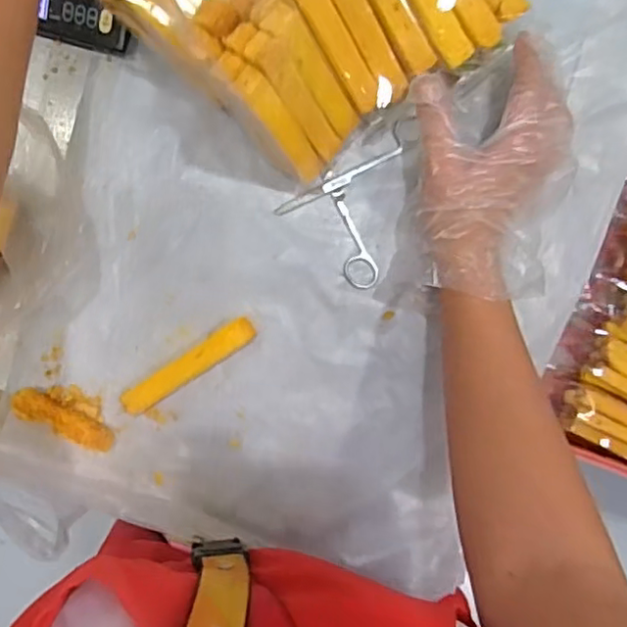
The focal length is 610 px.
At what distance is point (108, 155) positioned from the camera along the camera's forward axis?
500mm

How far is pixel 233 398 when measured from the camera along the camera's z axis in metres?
0.50

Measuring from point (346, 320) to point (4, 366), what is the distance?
29.8 centimetres

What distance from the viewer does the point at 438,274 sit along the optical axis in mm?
445

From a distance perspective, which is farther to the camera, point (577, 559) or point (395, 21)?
point (395, 21)

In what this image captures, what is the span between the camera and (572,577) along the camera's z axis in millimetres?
356

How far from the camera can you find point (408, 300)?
509mm

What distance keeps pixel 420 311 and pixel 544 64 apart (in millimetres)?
192

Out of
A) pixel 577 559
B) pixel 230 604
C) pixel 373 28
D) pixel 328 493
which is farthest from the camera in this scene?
pixel 328 493

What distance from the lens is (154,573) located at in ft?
0.89

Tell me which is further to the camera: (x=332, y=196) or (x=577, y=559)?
(x=332, y=196)

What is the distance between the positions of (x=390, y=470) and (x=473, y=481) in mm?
101

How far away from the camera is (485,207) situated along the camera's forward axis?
0.45 metres

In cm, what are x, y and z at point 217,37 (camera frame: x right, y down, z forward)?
(-6.4, -18.0, 38.7)

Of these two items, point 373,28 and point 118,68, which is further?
point 118,68

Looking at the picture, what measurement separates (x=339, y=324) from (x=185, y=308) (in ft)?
0.42

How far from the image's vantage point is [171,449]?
0.50 meters

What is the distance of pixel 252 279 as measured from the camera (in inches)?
19.86

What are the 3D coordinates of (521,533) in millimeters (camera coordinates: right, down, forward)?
(112, 123, 377)

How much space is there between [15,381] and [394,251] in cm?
33.9

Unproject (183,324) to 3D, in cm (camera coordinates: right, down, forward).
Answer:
(-11.2, 0.9, 50.3)

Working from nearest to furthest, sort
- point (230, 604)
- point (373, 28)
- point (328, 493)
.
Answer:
point (230, 604) < point (373, 28) < point (328, 493)

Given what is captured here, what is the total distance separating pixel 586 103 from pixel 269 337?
11.99 inches
